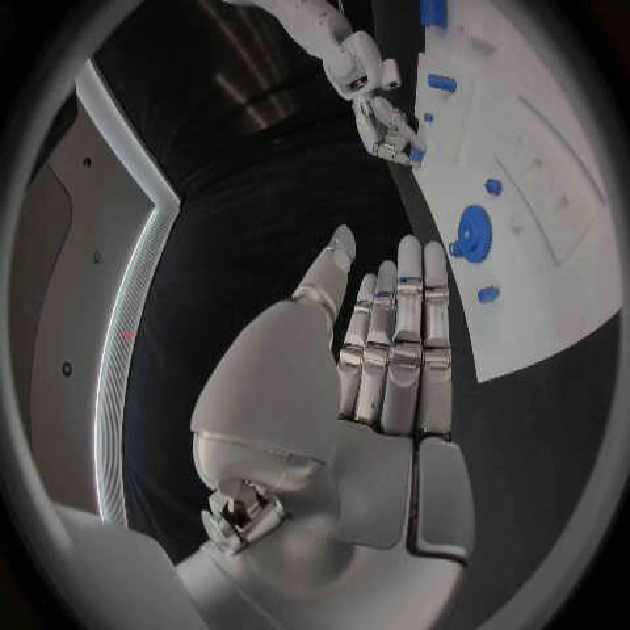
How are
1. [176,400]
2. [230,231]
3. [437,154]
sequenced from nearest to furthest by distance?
[437,154] < [176,400] < [230,231]

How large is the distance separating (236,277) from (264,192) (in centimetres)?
53.3

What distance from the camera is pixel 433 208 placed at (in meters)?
0.264

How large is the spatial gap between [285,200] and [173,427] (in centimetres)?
111.9

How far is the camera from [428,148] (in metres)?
0.231

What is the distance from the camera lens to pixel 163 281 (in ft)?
3.068

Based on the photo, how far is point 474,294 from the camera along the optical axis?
0.189 m

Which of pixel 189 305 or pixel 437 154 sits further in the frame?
pixel 189 305

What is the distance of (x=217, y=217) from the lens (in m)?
1.031

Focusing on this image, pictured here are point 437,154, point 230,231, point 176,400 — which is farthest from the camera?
point 230,231

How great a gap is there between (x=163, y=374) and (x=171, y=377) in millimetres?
76

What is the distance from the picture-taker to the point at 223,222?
0.989 metres

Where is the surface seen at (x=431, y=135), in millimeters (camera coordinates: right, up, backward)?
(194, 246, -208)

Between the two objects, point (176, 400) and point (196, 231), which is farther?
point (196, 231)

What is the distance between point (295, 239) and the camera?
812mm

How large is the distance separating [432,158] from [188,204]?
180.2 cm

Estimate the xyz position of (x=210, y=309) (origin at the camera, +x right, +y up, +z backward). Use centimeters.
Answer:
(-51.8, 2.3, -76.6)

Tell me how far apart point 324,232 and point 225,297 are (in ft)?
1.732

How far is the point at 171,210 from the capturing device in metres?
1.156

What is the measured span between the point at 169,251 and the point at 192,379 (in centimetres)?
92.2

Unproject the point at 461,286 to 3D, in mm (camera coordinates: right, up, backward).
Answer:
(217, 34, -217)

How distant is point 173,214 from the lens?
1.182 meters

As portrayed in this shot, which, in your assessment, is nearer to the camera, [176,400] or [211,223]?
[176,400]
